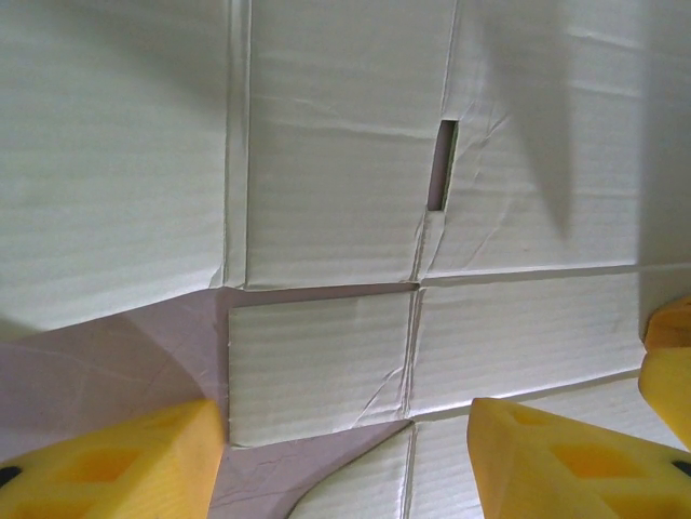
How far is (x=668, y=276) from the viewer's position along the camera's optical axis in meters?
0.140

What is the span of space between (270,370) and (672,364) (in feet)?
0.348

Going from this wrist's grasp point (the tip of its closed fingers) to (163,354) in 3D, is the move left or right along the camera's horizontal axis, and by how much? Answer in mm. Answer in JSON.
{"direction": "left", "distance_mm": 36}

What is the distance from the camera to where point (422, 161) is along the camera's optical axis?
9.4 centimetres

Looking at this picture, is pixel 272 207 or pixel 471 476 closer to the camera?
pixel 272 207

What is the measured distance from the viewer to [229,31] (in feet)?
0.241

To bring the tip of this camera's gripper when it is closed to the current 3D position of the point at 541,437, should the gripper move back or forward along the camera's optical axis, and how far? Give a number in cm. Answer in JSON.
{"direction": "back", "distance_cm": 2.2}

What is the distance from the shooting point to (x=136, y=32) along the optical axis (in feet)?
0.225

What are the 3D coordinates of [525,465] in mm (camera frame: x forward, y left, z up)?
(66, -29, -32)

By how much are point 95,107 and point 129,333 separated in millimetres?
41

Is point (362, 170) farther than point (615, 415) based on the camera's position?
No

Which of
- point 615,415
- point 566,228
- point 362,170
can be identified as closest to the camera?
point 362,170

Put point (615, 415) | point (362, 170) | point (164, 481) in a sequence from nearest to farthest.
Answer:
point (164, 481), point (362, 170), point (615, 415)

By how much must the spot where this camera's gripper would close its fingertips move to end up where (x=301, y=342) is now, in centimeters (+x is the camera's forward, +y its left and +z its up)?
(0.3, 0.9, 1.7)

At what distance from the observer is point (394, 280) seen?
100 mm

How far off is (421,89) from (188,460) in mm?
86

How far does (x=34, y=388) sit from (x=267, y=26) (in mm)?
79

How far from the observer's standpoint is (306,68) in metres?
0.080

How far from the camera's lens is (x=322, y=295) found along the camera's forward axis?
9.4cm

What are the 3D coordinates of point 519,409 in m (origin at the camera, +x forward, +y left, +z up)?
(0.083, -0.036, -0.029)

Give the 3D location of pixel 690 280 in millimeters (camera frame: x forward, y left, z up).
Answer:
(145, -121, -7)

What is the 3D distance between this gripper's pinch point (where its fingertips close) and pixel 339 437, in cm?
1.8

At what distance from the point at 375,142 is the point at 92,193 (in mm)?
54

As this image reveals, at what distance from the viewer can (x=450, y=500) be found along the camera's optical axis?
13.0 centimetres

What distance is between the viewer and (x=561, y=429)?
0.073 metres

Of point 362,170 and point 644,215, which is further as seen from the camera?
point 644,215

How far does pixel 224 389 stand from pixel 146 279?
30 millimetres
